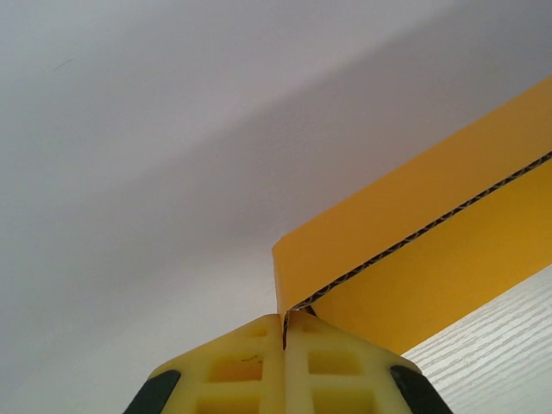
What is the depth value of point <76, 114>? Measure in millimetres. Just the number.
237
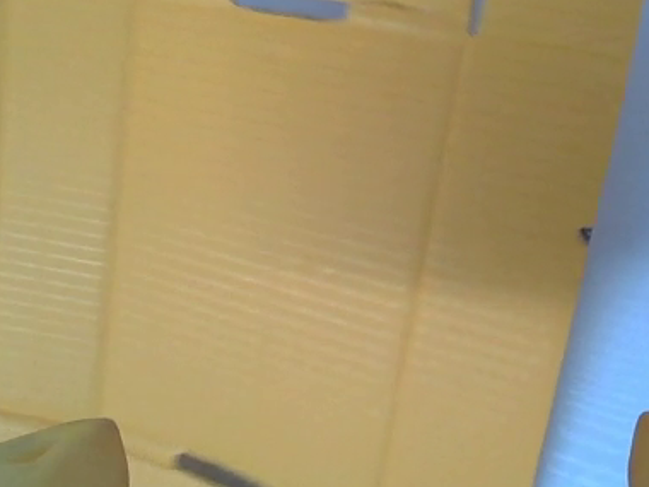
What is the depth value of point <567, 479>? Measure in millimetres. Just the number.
171
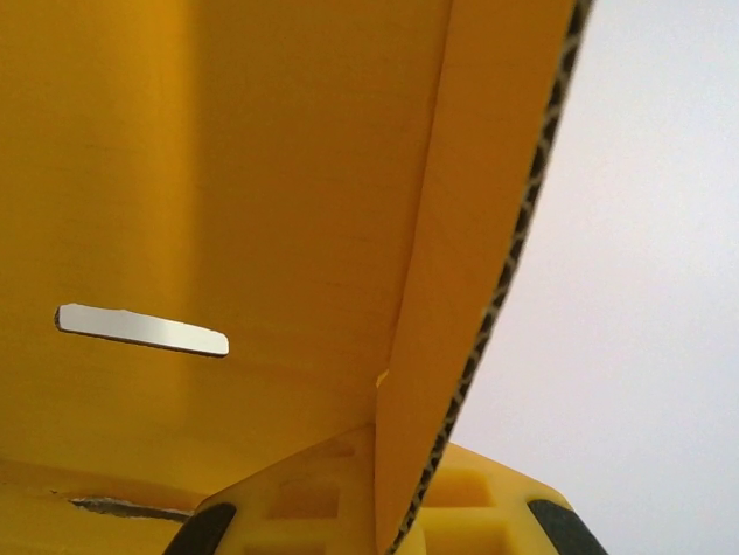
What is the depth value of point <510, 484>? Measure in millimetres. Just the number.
67
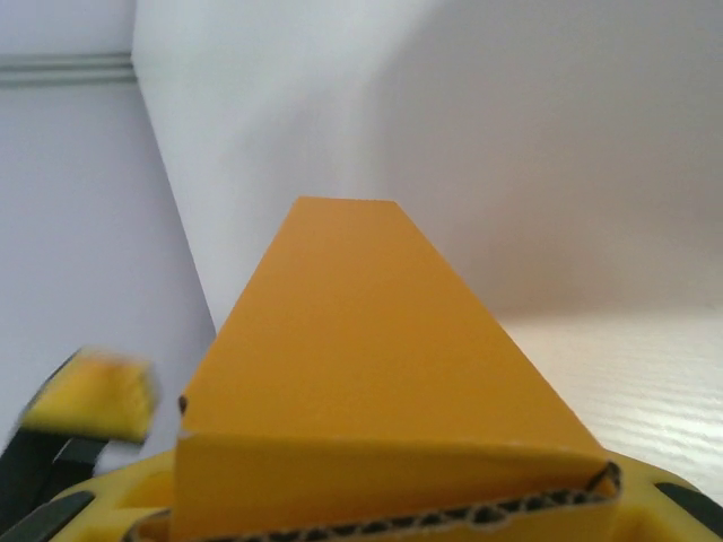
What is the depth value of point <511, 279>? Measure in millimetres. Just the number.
172
